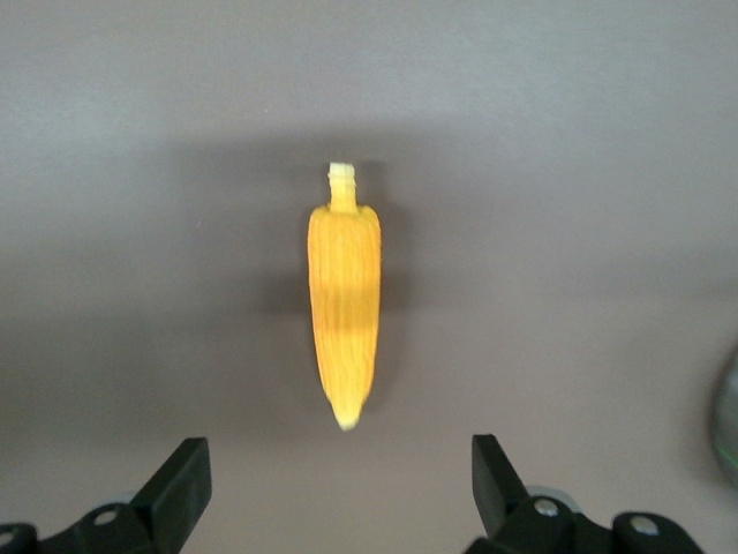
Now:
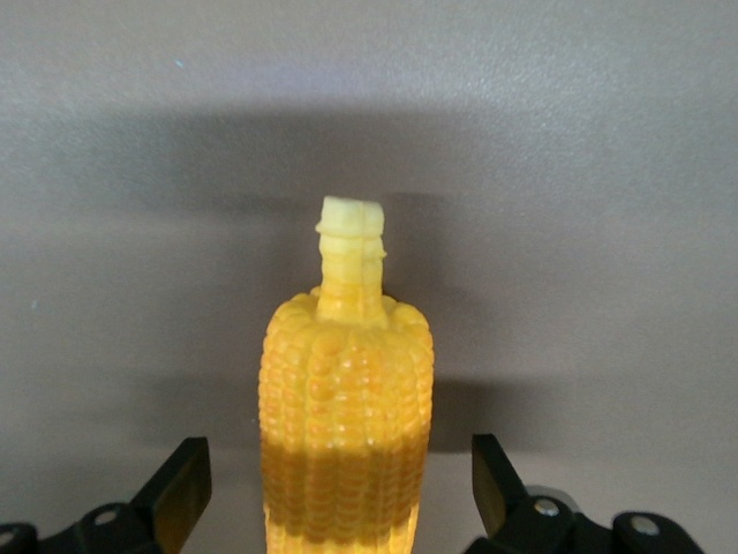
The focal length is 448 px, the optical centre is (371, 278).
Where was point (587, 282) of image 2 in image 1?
[451, 196]
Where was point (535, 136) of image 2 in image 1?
[420, 131]
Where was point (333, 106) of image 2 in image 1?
[332, 123]
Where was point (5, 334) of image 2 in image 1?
[180, 240]
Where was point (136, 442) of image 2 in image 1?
[243, 294]
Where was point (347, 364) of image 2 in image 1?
[342, 227]
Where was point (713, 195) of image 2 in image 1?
[500, 152]
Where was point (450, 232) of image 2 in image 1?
[387, 176]
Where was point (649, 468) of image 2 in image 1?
[496, 289]
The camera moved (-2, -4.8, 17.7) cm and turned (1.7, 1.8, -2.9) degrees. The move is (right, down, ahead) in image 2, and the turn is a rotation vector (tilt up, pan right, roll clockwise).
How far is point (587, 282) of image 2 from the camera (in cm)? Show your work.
Match in image 1: (451, 196)
Lens distortion: small
Corrected for the turn = (451, 196) rotated by (-1.7, -1.8, 2.9) degrees = (440, 214)
Shift in x = 440 - 587 = -147 px
Pixels from centre = 440 - 371 = 69 px
Depth = (focal length * move right - pixels from centre * move ahead) / shift = (448 * (-2) - 69 * 17.7) / (-147) = (-896 - 1221.3) / (-147) = -2117.3 / (-147) = 14.4 cm
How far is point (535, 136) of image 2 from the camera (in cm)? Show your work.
Match in image 1: (420, 131)
Lens distortion: small
Corrected for the turn = (420, 131) rotated by (-1.7, -1.8, 2.9) degrees = (412, 148)
Shift in x = 412 - 535 = -123 px
Pixels from centre = 412 - 371 = 41 px
Depth = (focal length * move right - pixels from centre * move ahead) / shift = (448 * (-2) - 41 * 17.7) / (-123) = (-896 - 725.7) / (-123) = -1621.7 / (-123) = 13.2 cm
